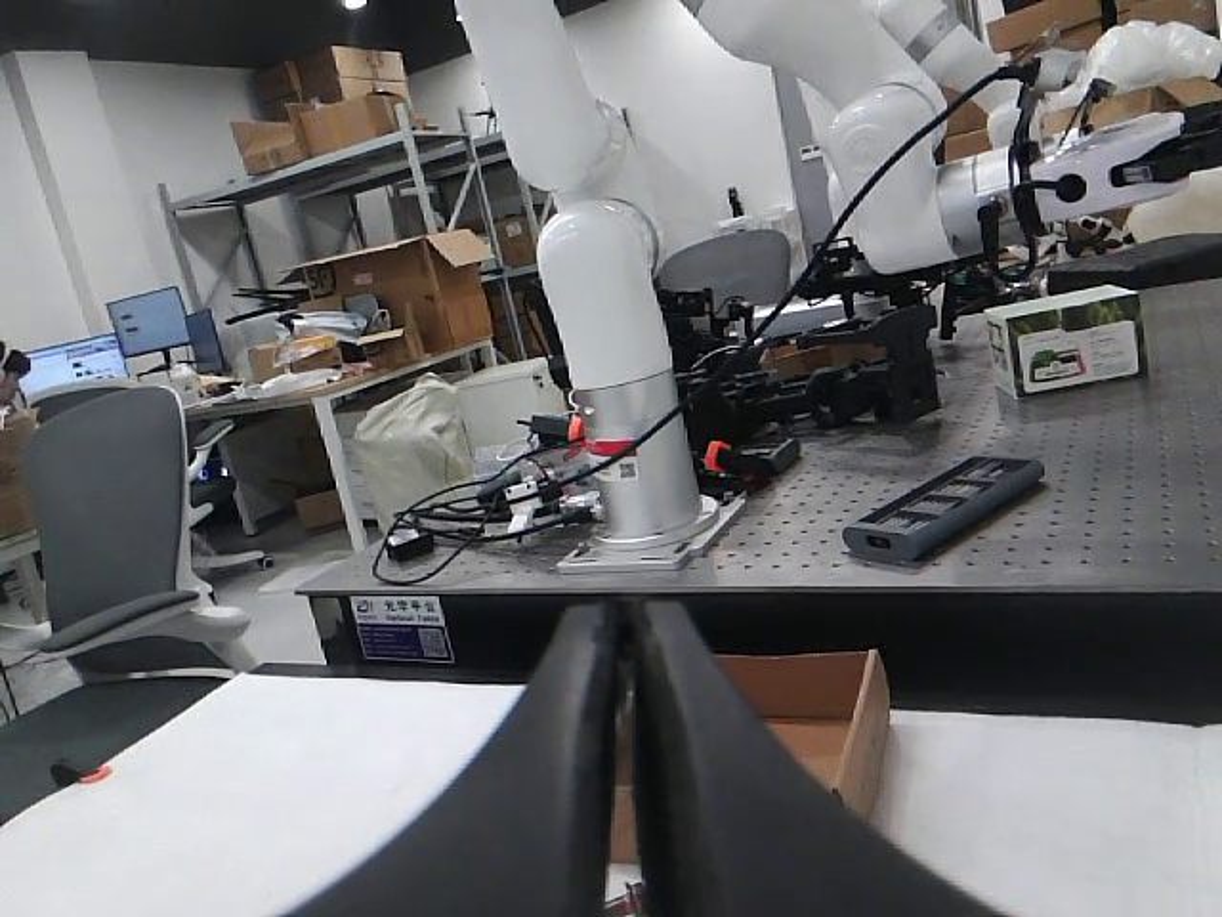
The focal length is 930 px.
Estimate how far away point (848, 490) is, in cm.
92.9
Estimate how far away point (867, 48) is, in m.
0.792
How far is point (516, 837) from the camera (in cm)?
6.9
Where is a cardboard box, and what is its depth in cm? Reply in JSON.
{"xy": [422, 277], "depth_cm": 421.2}
